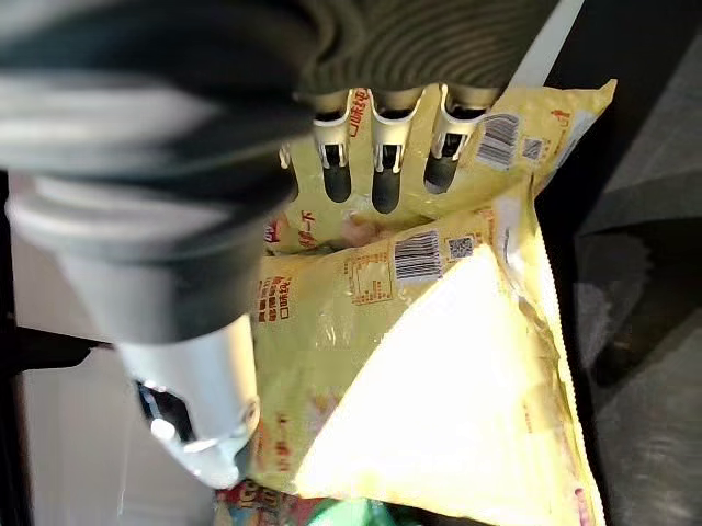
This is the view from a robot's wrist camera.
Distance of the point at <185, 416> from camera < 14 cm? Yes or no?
yes

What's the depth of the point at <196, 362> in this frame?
7.1 cm

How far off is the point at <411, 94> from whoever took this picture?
12.2 cm

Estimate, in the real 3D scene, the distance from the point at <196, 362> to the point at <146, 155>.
4.2 cm

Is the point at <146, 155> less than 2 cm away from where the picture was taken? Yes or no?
no

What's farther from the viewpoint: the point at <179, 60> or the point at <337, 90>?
the point at <337, 90>

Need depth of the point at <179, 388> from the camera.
7.3 cm

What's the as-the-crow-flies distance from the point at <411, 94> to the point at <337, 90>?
5.9 cm

